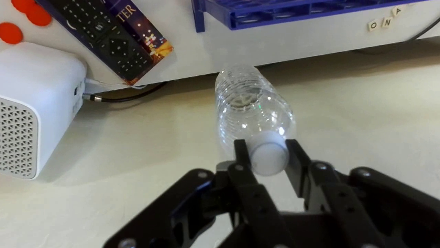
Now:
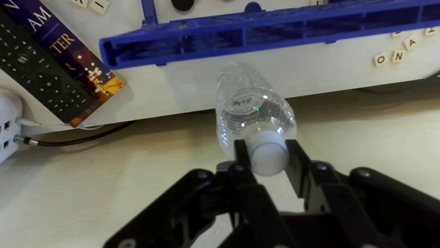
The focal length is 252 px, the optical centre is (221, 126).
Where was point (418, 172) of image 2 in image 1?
[400, 110]
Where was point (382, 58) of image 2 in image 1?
[374, 23]
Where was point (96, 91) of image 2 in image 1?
[151, 54]
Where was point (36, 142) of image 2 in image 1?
[100, 99]
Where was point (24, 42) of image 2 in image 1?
[101, 13]
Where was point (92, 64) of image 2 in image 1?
[148, 31]
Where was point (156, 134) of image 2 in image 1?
[189, 93]
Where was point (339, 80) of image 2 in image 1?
[340, 43]
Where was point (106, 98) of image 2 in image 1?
[158, 60]
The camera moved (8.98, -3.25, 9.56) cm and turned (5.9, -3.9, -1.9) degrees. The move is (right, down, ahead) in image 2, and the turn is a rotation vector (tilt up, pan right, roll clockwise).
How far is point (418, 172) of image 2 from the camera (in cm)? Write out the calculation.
In image 1: (400, 110)
Lens distortion: small
With the camera's turn undone = (400, 110) rotated by (-5.9, 3.9, 1.9) degrees = (427, 142)
Parallax in y = 142 − 172 = -30 px
Pixels from centre = 142 − 126 = 16 px
Depth = (focal length × move down − pixels from centre × move ahead) ÷ parallax = (252 × (-3.25) − 16 × 9.56) ÷ (-30) = (-819 − 152.96) ÷ (-30) = -971.96 ÷ (-30) = 32.4 cm
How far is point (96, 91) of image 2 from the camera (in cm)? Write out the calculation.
In image 1: (151, 54)
Lens distortion: small
With the camera's turn undone = (151, 54) rotated by (-5.9, 3.9, 1.9) degrees = (172, 80)
Parallax in x = 172 − 96 = 76 px
Pixels from centre = 172 − 221 = -49 px
Depth = (focal length × move right − pixels from centre × move ahead) ÷ parallax = (252 × 8.98 − (-49) × 9.56) ÷ 76 = (2262.96 − (-468.44)) ÷ 76 = 2731.4 ÷ 76 = 35.9 cm
